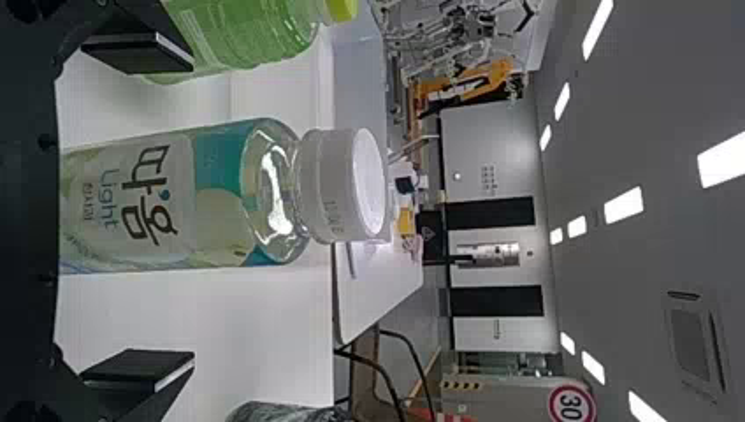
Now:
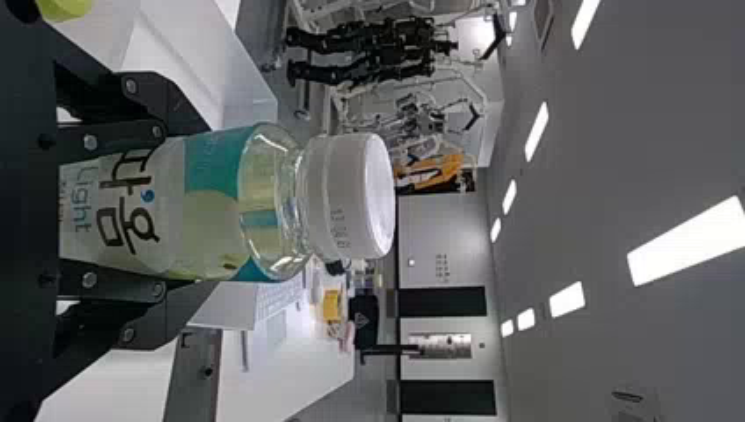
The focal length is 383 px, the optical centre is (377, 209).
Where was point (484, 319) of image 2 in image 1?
[532, 228]
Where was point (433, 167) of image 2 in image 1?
[479, 76]
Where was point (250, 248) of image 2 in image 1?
moved
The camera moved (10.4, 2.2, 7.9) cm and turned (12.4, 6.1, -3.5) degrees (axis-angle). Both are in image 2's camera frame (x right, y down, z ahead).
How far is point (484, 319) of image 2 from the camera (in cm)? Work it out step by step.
Match in image 1: (532, 228)
Lens distortion: small
With the camera's turn undone = (532, 228) rotated by (-12.4, -6.1, 3.5) degrees = (487, 319)
Disparity in x = 487 - 484 = 3 px, too small to triangulate
Depth by eye ≈ 784.7 cm
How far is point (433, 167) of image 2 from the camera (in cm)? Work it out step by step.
Match in image 1: (479, 76)
Lens distortion: small
With the camera's turn undone = (479, 76) rotated by (-12.4, -6.1, 3.5) degrees = (437, 170)
Disparity in x = 437 - 433 = 4 px, too small to triangulate
Depth by eye ≈ 497.4 cm
